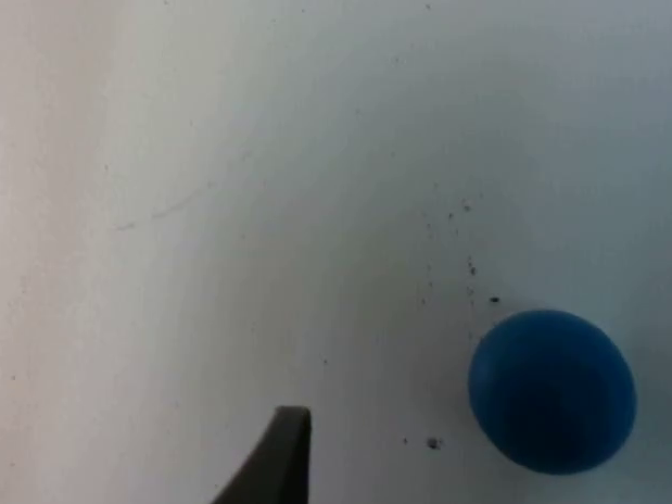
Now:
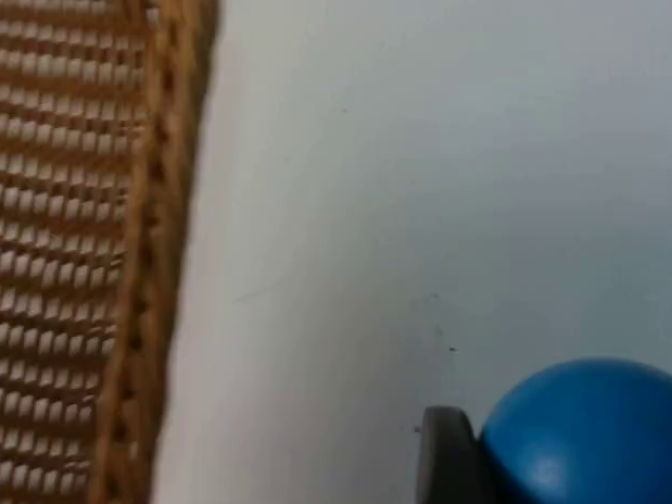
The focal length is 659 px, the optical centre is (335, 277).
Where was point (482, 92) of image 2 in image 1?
out of view
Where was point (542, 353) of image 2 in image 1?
[641, 303]
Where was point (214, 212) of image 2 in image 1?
[63, 85]
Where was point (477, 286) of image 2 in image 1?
[521, 189]
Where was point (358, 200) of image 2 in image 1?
[309, 49]
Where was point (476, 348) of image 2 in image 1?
[522, 299]
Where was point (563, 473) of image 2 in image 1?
moved
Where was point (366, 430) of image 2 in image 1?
[336, 449]
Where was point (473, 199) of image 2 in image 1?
[512, 33]
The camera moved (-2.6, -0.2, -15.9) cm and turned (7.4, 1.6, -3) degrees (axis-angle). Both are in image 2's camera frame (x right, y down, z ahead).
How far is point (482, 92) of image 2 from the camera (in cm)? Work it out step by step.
Same point in image 1: out of view, so can't triangulate
Estimated depth ~ 40.2 cm
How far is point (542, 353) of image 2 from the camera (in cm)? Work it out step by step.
Same point in image 1: (641, 303)
Lens distortion: small
Corrected for the turn = (641, 303) rotated by (-7.4, -1.6, 3) degrees = (619, 404)
Disparity in x = 619 - 542 = 77 px
Pixels from centre = 619 - 335 = 284 px
Depth = (focal length * move right - pixels from centre * move ahead) / disparity = (659 * (-2.6) - 284 * (-15.9)) / 77 = (-1713.4 - (-4515.6)) / 77 = 2802.2 / 77 = 36.4 cm
